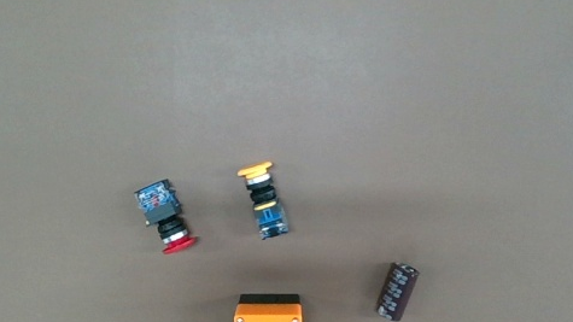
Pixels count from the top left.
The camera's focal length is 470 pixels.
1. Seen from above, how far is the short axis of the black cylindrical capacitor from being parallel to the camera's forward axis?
67°
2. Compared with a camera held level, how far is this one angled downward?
85°
